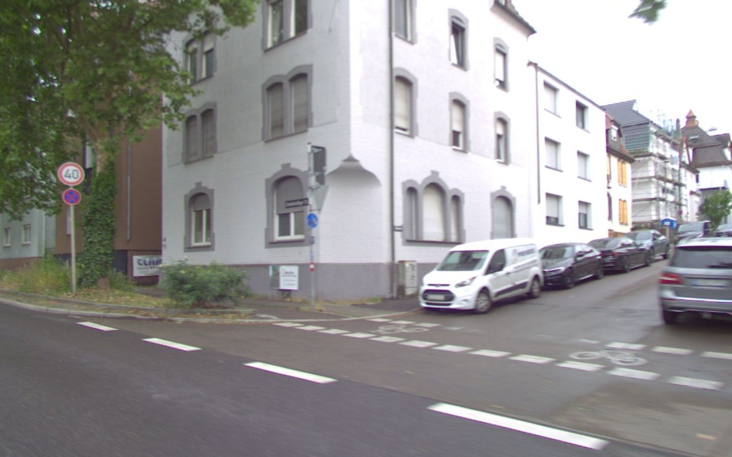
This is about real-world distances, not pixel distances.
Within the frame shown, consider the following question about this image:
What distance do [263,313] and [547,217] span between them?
57.4ft

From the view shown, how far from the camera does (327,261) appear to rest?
16.4 metres

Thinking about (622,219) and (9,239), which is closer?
(9,239)

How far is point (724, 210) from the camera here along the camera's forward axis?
62684mm

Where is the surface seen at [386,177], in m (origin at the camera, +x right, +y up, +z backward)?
(0.67, 1.58, -16.84)

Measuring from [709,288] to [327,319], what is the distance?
26.4 ft

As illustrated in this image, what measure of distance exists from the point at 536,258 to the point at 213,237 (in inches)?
475

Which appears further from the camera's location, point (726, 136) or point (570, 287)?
point (726, 136)

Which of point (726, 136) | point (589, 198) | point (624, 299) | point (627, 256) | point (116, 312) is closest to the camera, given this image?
point (116, 312)

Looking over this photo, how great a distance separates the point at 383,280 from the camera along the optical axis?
16.3m

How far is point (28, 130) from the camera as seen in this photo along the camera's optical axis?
1884 cm

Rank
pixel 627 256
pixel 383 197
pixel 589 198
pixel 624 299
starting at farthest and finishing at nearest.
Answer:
pixel 589 198, pixel 627 256, pixel 383 197, pixel 624 299

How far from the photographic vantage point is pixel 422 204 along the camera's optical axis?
18.2m

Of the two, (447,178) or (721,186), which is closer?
(447,178)

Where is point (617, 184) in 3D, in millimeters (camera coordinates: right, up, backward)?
(20325, 3432, -42095)

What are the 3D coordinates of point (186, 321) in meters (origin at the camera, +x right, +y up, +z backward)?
(-3.91, -1.98, -11.48)

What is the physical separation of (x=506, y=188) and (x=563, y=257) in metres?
4.06

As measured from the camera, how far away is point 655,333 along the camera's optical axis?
10.1 metres

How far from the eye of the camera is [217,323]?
37.5 feet

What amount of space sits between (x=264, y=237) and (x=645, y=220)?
42300 millimetres

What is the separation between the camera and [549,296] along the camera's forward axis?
16149 mm

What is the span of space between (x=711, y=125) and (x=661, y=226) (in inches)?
913

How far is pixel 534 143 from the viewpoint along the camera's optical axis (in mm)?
24717
